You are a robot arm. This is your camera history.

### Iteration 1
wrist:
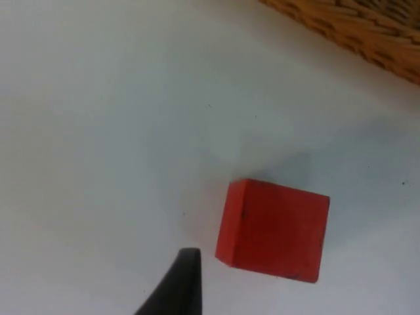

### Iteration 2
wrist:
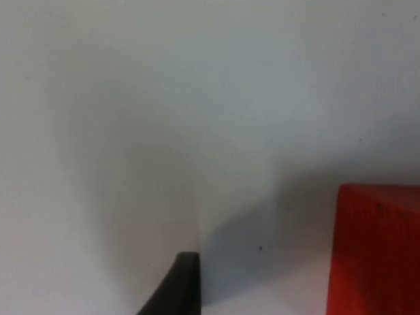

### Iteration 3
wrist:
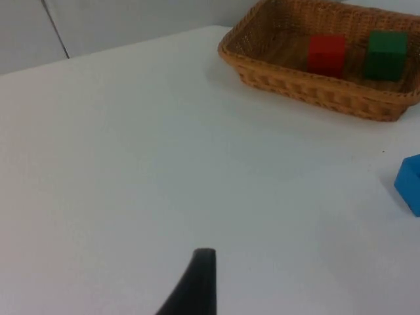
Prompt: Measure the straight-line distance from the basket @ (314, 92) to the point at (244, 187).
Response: 172 millimeters

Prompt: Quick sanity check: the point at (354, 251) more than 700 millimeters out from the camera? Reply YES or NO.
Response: NO

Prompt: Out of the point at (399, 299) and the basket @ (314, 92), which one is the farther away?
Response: The basket @ (314, 92)

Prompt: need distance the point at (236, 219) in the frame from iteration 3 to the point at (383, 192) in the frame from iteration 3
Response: 176 millimeters

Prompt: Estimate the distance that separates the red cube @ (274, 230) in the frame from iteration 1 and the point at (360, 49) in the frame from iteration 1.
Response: 151 millimeters

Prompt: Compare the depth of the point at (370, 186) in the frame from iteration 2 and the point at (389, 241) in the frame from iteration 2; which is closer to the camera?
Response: The point at (389, 241) in the frame from iteration 2

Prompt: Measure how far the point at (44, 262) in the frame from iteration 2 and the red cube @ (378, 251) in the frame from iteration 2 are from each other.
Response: 88 millimeters

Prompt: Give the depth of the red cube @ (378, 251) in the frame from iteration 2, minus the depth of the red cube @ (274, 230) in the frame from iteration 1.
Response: -118 millimeters

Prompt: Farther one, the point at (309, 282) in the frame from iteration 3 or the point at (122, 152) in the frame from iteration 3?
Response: The point at (122, 152) in the frame from iteration 3

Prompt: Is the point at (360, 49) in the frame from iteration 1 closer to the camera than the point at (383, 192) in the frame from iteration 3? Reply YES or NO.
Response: YES

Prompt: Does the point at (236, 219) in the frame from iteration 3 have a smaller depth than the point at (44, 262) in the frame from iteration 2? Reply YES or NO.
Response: NO

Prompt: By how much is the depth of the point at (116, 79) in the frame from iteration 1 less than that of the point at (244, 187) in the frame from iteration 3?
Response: 237 millimeters

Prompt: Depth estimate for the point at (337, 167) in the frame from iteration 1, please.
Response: 281 millimeters

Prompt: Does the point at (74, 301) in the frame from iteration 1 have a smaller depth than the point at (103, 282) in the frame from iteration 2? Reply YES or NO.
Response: NO

